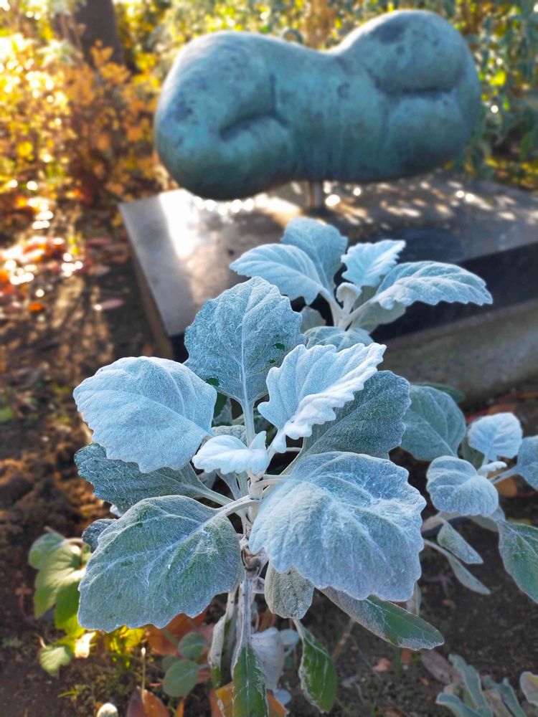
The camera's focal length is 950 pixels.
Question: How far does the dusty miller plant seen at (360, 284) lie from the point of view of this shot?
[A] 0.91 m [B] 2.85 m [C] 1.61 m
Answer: A

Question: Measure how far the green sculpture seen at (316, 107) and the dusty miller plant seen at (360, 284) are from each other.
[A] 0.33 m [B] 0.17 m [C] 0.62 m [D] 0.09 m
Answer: C

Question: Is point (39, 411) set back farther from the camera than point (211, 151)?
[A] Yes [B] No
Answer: A

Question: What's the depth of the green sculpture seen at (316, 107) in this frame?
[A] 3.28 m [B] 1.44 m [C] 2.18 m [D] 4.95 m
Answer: B

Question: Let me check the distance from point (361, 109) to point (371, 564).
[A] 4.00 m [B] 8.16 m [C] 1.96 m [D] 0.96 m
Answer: D

